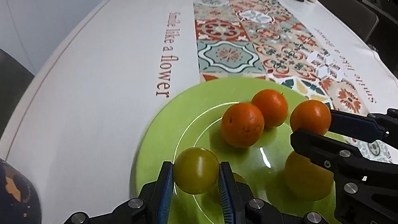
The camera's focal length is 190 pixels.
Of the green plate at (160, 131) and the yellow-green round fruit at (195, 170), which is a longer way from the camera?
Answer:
That would be the green plate.
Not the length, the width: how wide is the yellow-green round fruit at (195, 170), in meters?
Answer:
Something like 0.027m.
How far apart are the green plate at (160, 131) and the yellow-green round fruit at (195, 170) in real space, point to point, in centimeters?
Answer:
Best guess: 8.2cm.
